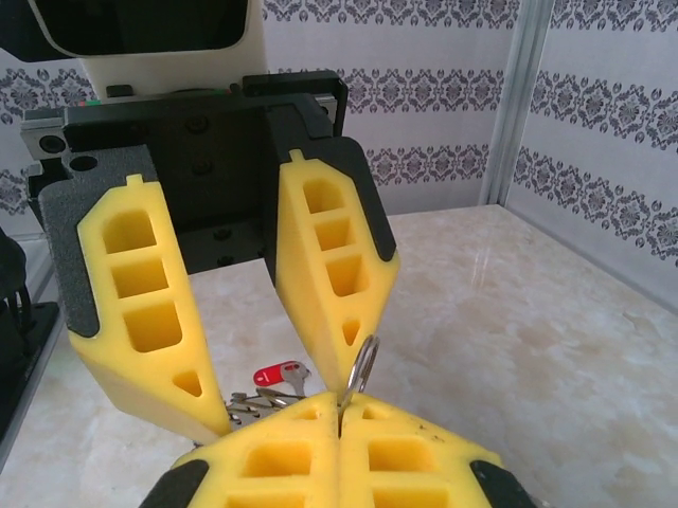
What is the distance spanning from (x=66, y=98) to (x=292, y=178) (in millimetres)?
614

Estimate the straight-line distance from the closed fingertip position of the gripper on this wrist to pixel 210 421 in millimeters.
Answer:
28

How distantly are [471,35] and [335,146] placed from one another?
705mm

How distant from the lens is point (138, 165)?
4.15 inches

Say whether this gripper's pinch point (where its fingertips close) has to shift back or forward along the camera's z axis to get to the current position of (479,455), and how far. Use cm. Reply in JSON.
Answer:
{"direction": "back", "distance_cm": 2.9}

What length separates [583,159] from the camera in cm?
65.9

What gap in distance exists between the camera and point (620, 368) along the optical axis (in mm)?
424

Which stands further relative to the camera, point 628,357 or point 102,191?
point 628,357

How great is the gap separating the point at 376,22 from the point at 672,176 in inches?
18.43

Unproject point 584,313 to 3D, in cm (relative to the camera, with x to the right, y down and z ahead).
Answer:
(30.0, 6.8, 50.6)

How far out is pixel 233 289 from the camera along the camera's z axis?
53.1 cm

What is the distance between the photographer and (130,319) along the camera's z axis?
0.09 metres

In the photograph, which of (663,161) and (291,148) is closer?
(291,148)

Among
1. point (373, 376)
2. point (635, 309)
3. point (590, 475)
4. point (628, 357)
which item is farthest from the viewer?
point (635, 309)

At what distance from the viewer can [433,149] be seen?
2.565ft

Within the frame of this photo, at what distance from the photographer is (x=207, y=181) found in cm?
13.4

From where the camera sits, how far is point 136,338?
94mm

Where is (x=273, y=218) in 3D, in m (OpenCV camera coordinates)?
(-0.021, -0.013, 0.134)

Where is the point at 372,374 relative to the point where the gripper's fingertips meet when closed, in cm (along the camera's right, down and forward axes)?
(3.2, 7.9, 31.8)

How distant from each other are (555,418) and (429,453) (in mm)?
366

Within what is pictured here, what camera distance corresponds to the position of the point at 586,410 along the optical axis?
378 mm

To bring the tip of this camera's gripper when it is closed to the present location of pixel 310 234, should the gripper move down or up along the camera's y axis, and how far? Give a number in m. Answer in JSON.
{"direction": "up", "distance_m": 0.042}

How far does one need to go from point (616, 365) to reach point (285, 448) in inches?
18.57

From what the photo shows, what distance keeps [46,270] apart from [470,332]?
0.56m

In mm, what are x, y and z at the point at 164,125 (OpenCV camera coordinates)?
(-48, -37, 115)

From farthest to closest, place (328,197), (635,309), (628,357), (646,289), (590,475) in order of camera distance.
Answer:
(646,289), (635,309), (628,357), (590,475), (328,197)

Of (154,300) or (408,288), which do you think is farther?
(408,288)
